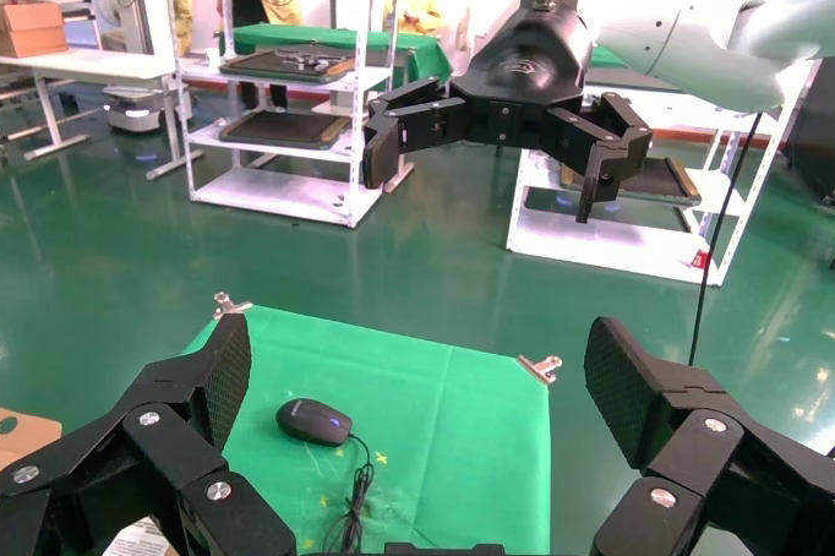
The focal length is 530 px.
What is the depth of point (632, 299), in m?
2.274
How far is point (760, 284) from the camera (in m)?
2.309
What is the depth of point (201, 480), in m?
0.088
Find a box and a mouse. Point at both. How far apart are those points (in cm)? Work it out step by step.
Box: pixel (29, 28), depth ≈ 285.4 cm
Mouse: pixel (310, 420), depth ≈ 71.3 cm
Offset in the image plane ≈ 245.4 cm
Depth offset = 285.4 - 71.3 = 214.1 cm
Total distance = √(offset in the image plane² + depth offset²) = √(245.4² + 214.1²) = 325.7 cm
